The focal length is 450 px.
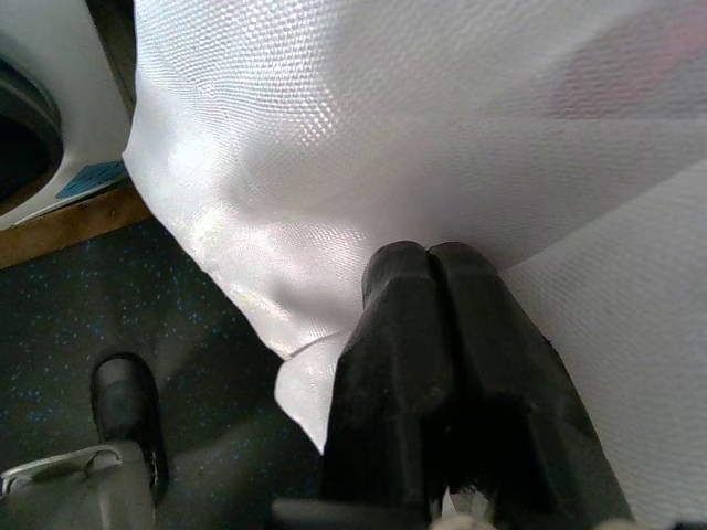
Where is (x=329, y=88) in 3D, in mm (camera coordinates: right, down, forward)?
(-5, -31, 80)

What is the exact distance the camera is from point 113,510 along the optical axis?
0.262m

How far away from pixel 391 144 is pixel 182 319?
0.574m

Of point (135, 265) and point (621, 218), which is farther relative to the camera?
point (135, 265)

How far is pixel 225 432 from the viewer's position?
1.972ft

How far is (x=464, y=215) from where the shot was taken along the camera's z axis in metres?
0.089

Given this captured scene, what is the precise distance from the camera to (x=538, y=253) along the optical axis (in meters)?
0.085

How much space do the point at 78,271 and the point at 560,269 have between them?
0.627 meters

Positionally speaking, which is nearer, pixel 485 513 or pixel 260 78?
pixel 485 513

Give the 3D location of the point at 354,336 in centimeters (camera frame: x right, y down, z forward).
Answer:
(0.0, 1.1, 6.6)

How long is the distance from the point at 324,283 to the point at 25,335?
1.918 ft

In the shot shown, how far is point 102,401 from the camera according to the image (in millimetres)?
551

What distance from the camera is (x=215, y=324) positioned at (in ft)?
1.985

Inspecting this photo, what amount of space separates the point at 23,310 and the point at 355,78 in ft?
2.091

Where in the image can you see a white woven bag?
(441, 112)

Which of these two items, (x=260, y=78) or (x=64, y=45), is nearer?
(x=260, y=78)

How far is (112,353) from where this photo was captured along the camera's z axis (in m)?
0.572

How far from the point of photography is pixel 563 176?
74mm
